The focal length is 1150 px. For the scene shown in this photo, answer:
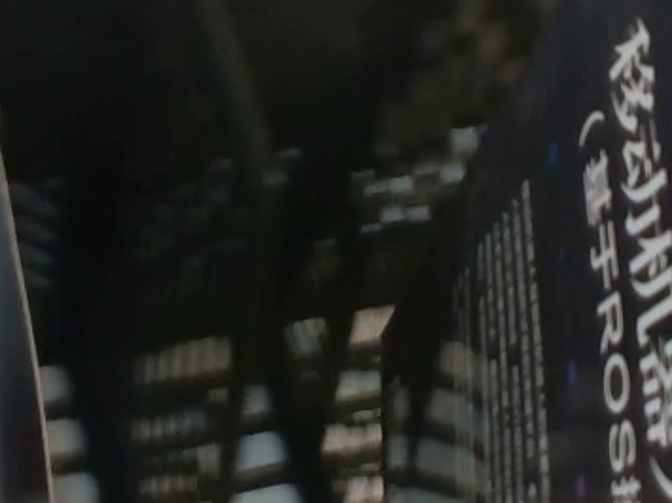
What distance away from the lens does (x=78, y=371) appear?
1.524 ft

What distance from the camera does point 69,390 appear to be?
0.471m

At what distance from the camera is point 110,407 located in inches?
18.05

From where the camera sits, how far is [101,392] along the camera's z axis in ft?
1.510

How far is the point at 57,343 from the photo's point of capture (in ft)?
1.508
